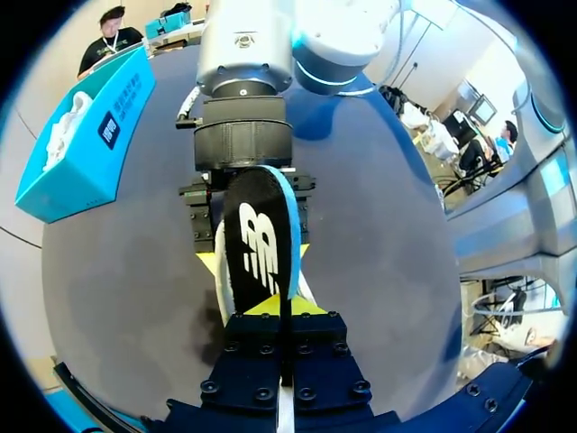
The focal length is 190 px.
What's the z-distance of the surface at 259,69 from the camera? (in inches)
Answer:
4.7 inches
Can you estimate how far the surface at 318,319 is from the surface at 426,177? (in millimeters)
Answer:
427 millimeters
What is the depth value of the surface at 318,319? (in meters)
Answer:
0.083 meters
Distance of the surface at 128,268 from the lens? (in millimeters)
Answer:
201 millimeters
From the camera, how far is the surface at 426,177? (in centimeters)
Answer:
34.3 centimeters
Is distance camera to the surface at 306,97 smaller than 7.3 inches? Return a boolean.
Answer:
false
